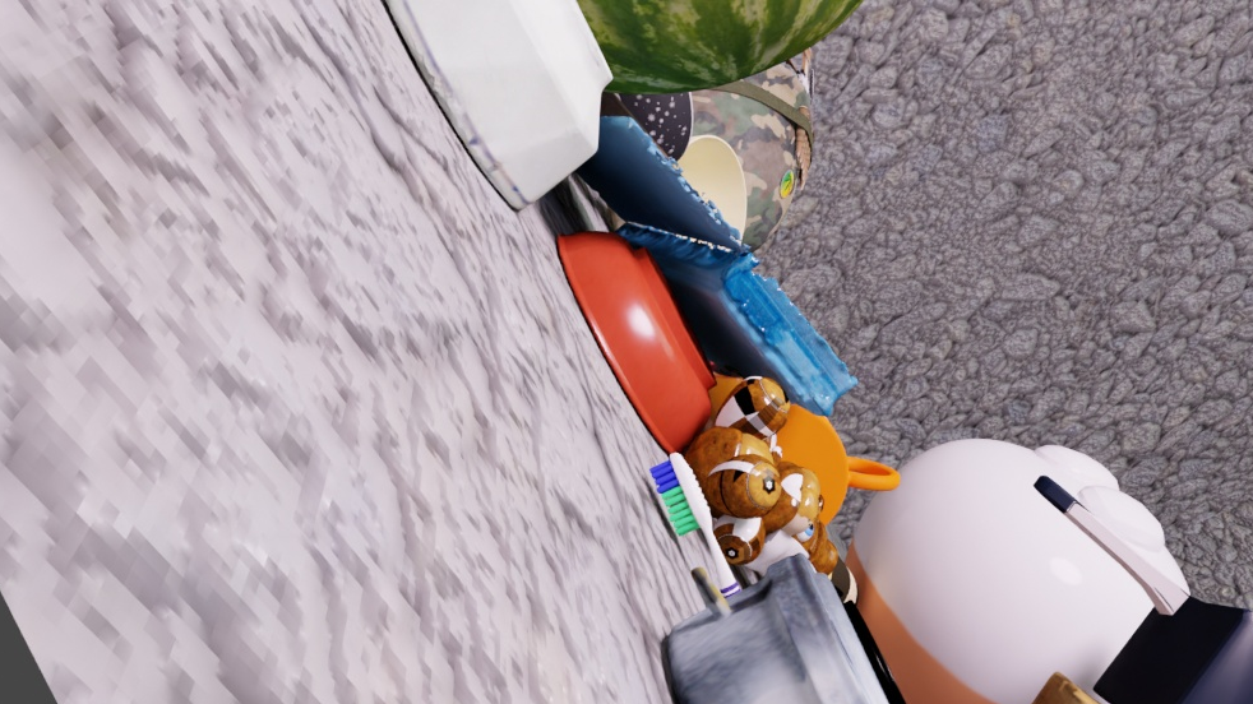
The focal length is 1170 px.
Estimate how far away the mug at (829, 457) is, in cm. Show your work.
Edge pixels: (790, 406), (898, 486)
Real size ≈ 7.7 cm
Apparent size = sqrt((898 - 790)^2 + (486 - 406)^2) = 134 px
Distance = focal length * real size / apparent size = 1170 * 7.7 / 134 = 67.2 cm
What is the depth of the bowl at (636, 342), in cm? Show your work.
Edge pixels: (574, 233), (684, 449)
Real size ≈ 11.9 cm
Apparent size = sqrt((684 - 574)^2 + (449 - 233)^2) = 242 px
Distance = focal length * real size / apparent size = 1170 * 11.9 / 242 = 57.5 cm
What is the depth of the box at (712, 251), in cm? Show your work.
Edge pixels: (599, 132), (828, 415)
Real size ≈ 19.8 cm
Apparent size = sqrt((828 - 599)^2 + (415 - 132)^2) = 364 px
Distance = focal length * real size / apparent size = 1170 * 19.8 / 364 = 63.6 cm
